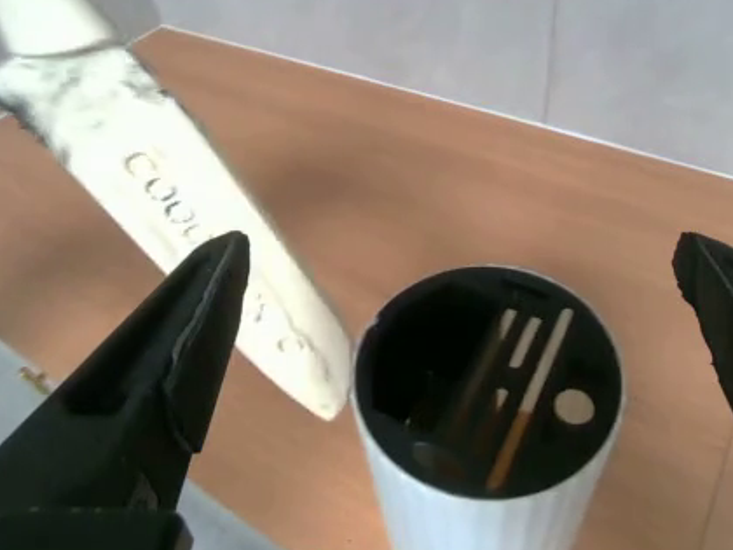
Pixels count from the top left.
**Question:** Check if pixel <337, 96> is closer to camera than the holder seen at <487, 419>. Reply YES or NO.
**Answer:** NO

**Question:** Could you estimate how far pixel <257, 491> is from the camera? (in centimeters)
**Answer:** Close to 51 centimeters.

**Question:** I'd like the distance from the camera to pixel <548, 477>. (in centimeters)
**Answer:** That's 27 centimeters.

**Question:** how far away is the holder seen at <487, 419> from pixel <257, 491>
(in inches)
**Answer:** Just about 11 inches.

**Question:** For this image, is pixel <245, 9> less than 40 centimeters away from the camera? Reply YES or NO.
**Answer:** NO

